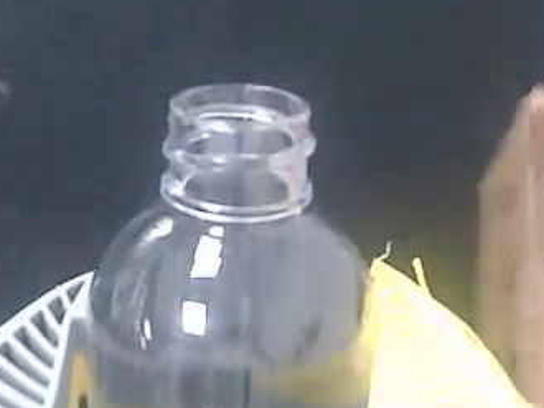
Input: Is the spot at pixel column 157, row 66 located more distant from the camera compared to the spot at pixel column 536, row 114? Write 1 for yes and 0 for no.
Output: 1
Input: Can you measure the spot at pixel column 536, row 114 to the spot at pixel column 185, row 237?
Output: approx. 185 mm
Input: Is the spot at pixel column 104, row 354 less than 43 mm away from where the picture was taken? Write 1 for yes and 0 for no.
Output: 0
